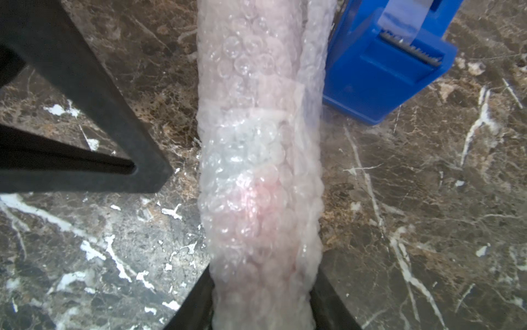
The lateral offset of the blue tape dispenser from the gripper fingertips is 62 mm to the right.
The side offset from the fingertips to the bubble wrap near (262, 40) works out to 1 mm to the left.
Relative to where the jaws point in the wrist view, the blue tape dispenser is 93 mm up.
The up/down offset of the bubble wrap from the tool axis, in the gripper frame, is 98 mm up.
